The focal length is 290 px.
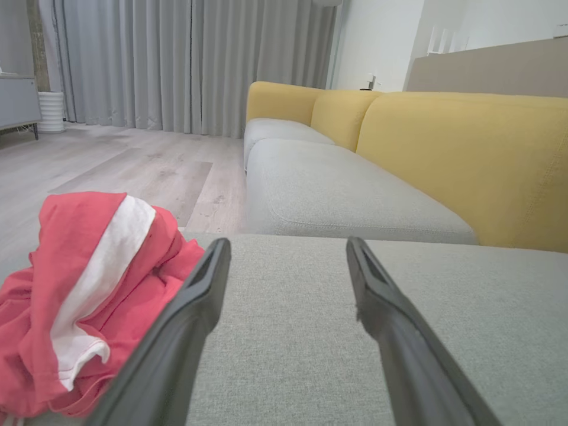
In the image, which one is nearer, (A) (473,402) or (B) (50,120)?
(A) (473,402)

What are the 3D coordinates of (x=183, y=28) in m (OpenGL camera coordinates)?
(-1.095, 2.010, -3.196)

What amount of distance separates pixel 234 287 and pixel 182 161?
2.154 meters

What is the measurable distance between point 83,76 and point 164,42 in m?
0.991

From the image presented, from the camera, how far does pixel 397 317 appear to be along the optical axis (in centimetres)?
7.1

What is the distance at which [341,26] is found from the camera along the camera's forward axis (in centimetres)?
315.3

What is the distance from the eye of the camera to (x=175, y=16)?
10.310 ft

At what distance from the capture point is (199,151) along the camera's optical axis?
2.678 meters

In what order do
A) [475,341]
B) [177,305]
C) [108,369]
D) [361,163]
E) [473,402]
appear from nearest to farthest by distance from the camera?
1. [473,402]
2. [177,305]
3. [108,369]
4. [475,341]
5. [361,163]

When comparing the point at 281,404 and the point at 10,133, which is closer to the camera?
the point at 281,404

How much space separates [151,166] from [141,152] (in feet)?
1.527

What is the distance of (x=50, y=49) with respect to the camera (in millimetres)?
3031

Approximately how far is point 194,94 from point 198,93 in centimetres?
4.9

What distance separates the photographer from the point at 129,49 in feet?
10.515

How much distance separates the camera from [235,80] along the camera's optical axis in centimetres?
346.9

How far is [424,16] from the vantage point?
5.489 ft

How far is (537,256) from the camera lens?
0.515m

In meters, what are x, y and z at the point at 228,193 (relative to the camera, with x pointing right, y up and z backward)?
(-0.325, 0.117, -1.731)

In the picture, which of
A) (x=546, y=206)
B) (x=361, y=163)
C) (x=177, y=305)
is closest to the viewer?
(x=177, y=305)

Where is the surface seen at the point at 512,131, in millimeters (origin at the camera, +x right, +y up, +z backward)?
(580, 207, -713)

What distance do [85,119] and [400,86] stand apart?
11.321 feet

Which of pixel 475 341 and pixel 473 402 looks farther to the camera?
pixel 475 341

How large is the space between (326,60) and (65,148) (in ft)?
9.482
